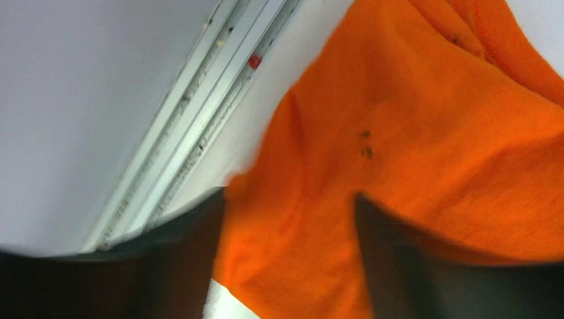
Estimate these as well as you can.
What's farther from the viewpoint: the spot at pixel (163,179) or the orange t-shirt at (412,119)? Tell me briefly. The spot at pixel (163,179), I'd say.
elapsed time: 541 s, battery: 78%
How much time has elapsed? 541 s
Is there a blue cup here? No, there is no blue cup in view.
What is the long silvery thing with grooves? A metal frame rail
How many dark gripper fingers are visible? Two dark gripper fingers are visible.
